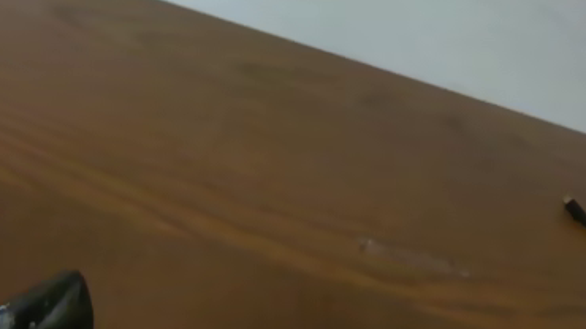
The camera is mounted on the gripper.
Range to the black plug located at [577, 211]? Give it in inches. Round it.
18
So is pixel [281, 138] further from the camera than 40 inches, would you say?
Nope.
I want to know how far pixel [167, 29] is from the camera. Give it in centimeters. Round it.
56
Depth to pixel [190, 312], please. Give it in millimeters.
289
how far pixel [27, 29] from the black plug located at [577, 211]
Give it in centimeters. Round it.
53
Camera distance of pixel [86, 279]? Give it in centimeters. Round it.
29
